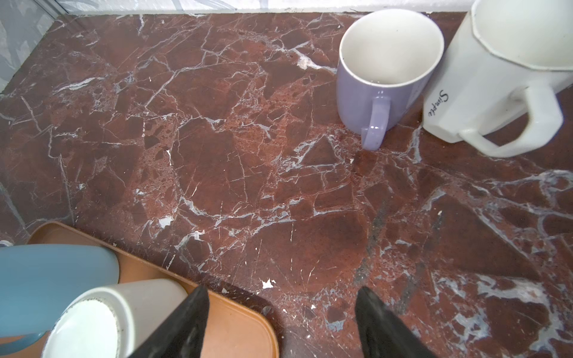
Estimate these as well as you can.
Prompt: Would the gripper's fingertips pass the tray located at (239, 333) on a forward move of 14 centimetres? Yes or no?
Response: Yes.

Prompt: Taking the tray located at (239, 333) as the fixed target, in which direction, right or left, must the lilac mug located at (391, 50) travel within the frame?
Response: Left.

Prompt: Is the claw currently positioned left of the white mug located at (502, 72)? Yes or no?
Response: Yes.

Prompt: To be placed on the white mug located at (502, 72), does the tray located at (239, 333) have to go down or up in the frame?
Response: Up.

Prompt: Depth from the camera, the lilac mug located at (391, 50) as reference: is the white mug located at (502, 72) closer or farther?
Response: Closer.

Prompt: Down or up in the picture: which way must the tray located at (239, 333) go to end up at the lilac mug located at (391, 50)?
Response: Up.

